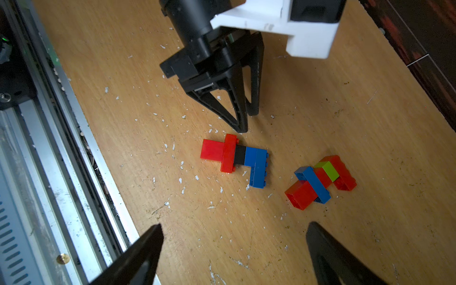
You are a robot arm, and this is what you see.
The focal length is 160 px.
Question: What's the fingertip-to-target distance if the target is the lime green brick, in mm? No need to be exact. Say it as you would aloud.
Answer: two hundred sixty-five millimetres

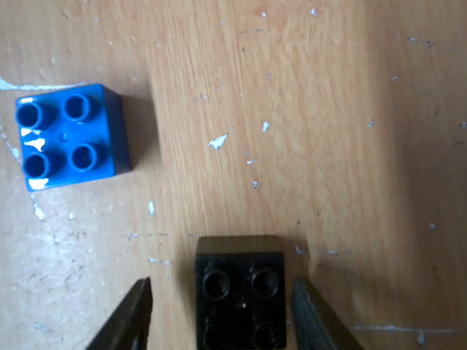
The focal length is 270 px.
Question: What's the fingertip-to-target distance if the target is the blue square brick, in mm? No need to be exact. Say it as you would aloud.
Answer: seventy-two millimetres

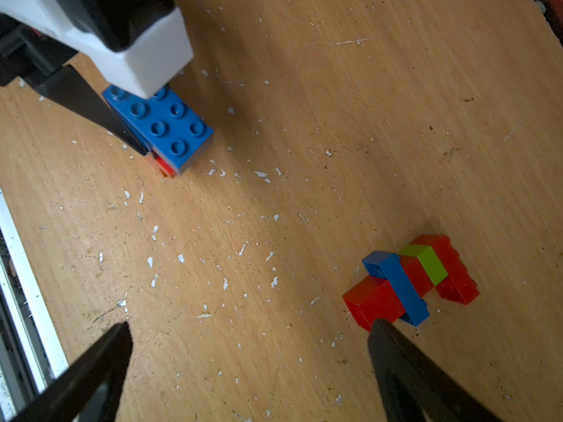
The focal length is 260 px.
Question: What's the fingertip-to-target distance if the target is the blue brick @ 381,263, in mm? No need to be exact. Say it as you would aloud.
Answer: two hundred six millimetres

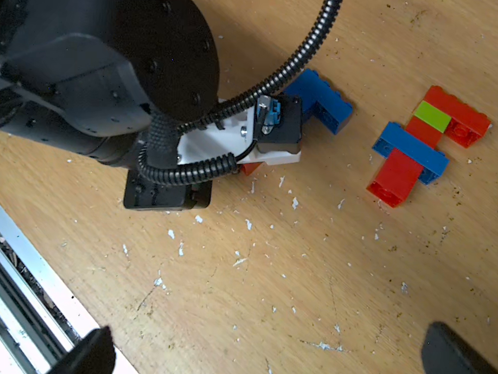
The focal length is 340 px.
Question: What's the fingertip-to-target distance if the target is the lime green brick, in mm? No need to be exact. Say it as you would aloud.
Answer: three hundred millimetres

